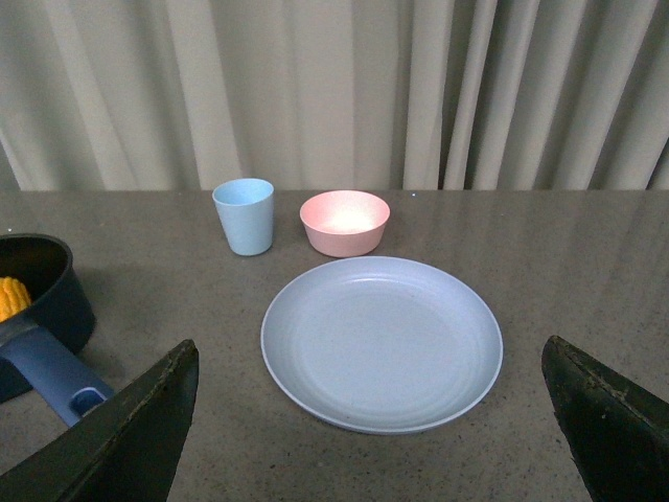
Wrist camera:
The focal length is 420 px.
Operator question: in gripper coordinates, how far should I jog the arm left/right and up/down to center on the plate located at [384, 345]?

It's 38 mm right and 205 mm down.

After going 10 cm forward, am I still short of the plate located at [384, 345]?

Yes

